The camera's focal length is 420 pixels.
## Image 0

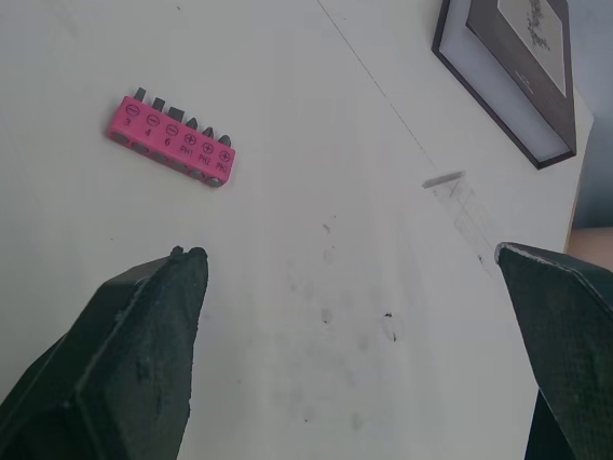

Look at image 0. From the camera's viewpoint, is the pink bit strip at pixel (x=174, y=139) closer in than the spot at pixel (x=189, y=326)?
no
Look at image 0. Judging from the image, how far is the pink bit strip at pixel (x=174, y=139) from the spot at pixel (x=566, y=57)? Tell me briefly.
Somewhere around 47.2 centimetres.
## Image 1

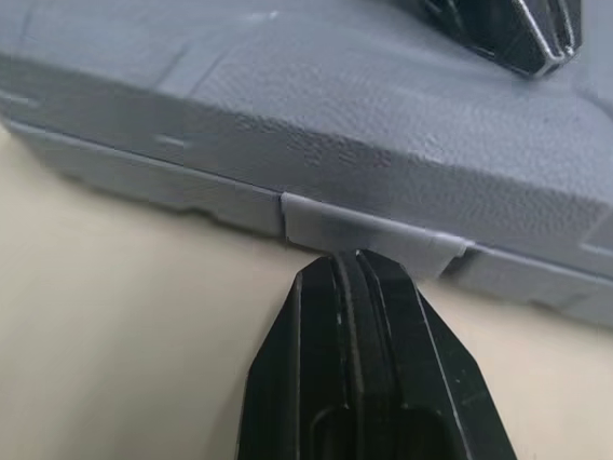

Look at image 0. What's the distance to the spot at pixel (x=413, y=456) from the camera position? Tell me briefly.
About 18.6 centimetres.
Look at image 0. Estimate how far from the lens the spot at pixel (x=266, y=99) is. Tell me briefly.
20.2 centimetres, roughly.
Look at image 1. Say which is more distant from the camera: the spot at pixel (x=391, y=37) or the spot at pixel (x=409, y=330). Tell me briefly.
The spot at pixel (x=391, y=37) is more distant.
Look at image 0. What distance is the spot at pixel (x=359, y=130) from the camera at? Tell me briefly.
Somewhere near 24.0 centimetres.
